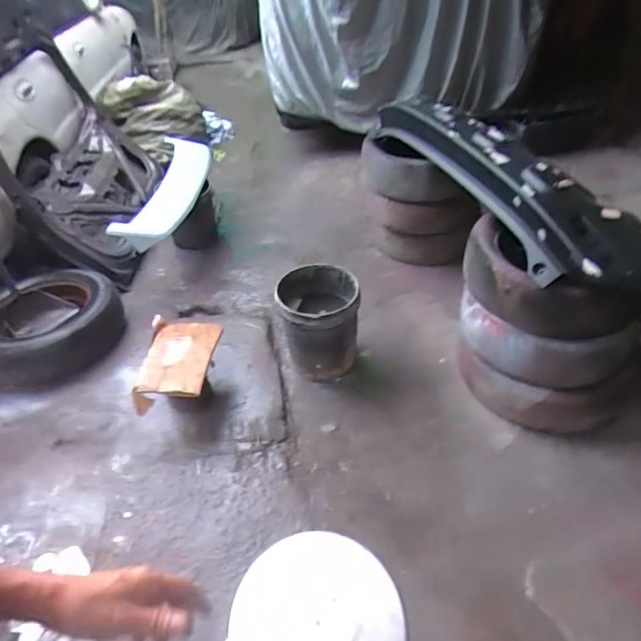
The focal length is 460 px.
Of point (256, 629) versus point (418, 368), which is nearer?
point (256, 629)

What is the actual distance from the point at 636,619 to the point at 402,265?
152.7cm

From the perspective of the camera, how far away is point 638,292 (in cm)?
117.7

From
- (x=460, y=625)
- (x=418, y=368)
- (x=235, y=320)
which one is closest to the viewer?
(x=460, y=625)

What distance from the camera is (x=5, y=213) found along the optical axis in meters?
1.883

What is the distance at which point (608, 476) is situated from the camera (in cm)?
139.7

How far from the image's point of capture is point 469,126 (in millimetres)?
1663

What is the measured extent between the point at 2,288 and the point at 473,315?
1877mm

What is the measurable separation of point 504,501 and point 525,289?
0.635 meters

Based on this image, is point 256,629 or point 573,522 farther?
point 573,522

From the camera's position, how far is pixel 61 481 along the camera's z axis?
1453 mm

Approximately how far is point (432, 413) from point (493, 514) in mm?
394

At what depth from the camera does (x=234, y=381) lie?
5.709 ft

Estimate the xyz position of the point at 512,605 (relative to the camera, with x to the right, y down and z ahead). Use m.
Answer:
(0.495, 0.732, 1.191)

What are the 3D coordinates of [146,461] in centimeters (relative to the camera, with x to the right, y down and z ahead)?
(-55.6, 45.0, 148.0)

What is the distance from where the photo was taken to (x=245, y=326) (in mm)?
1962

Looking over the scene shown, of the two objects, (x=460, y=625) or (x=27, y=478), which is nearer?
(x=460, y=625)

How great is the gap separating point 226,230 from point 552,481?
199.7cm

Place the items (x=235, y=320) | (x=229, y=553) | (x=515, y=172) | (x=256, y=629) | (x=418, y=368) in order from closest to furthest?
(x=256, y=629) → (x=229, y=553) → (x=515, y=172) → (x=418, y=368) → (x=235, y=320)

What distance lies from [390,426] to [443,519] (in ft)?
1.179

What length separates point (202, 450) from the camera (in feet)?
4.987

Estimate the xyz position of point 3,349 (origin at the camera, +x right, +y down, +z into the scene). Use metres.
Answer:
(-1.196, 0.111, 1.750)

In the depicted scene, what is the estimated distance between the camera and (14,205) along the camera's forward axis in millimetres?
1898
